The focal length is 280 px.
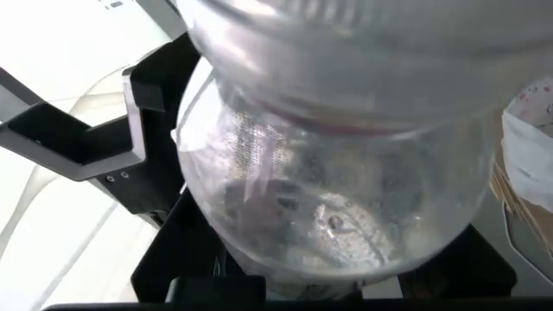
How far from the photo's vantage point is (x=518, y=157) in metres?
0.43

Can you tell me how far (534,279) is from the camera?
953mm
